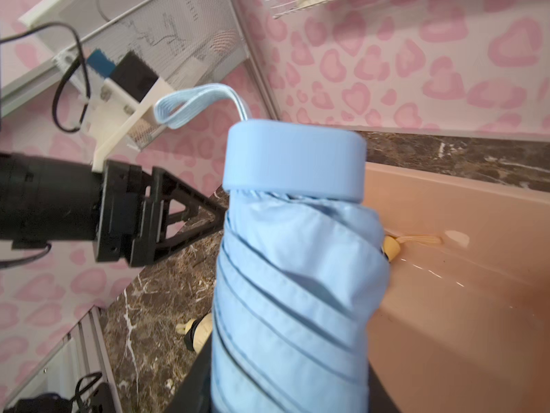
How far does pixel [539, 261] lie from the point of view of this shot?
It's 22.9 centimeters away.
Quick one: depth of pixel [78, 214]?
14.7 centimeters, roughly.
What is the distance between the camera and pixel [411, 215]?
29.7 centimeters from the camera.
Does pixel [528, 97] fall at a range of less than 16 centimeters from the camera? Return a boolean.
false
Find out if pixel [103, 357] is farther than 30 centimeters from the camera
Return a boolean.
true
